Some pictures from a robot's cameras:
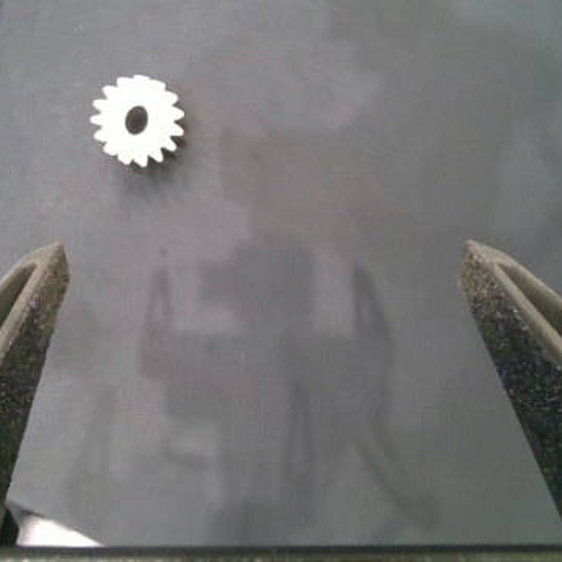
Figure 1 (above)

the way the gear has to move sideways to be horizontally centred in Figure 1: right.
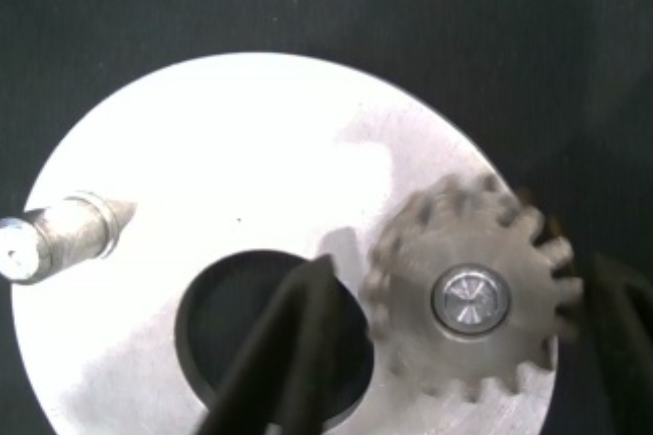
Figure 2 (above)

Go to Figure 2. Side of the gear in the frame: right.
